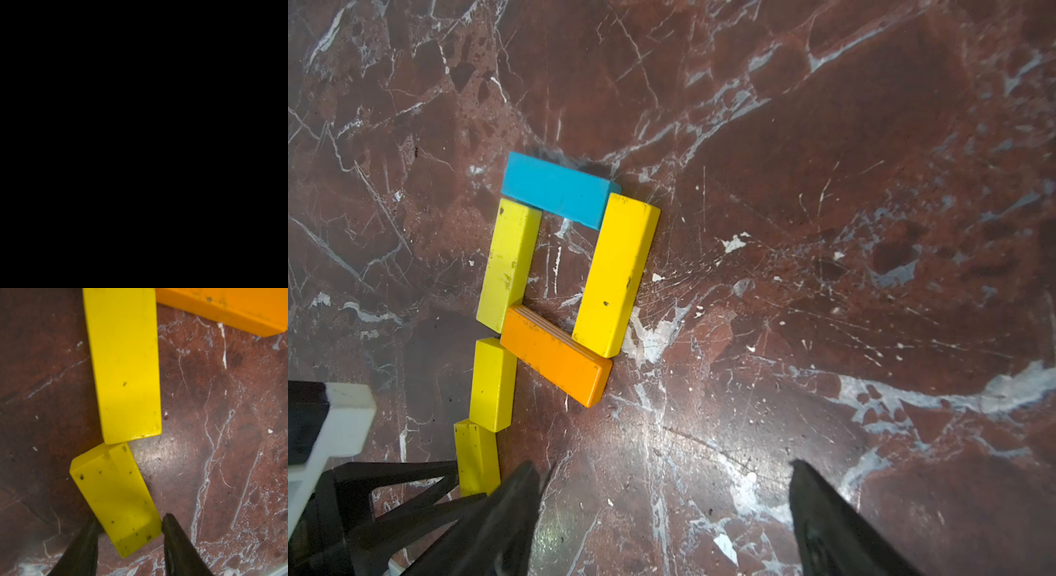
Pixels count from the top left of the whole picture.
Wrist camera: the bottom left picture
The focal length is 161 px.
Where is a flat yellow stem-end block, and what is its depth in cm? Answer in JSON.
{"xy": [116, 500], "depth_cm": 8.3}
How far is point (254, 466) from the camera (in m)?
0.127
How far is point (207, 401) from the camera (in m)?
0.103
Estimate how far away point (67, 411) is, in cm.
8.3
